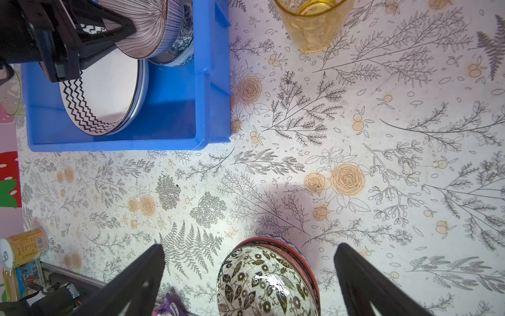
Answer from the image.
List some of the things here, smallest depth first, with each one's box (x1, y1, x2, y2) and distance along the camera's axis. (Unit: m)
1. yellow glass cup: [275, 0, 355, 52]; 0.169 m
2. blue patterned bowl: [98, 0, 183, 59]; 0.219 m
3. floral patterned bowl: [217, 235, 321, 316]; 0.232 m
4. blue patterned bowl: [149, 0, 194, 67]; 0.242 m
5. blue plastic bin: [21, 0, 231, 152]; 0.306 m
6. white zigzag plate: [59, 49, 148, 136]; 0.345 m

